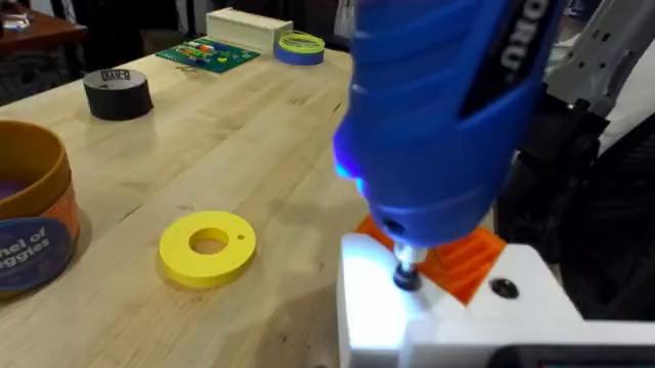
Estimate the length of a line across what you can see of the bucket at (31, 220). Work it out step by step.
Physical span ≈ 13.8 cm
Edges: (39, 127), (39, 285)
Apparent span = 285 - 127 = 158 px
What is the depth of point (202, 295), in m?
0.327
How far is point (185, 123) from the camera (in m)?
0.571
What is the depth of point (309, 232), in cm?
40.9
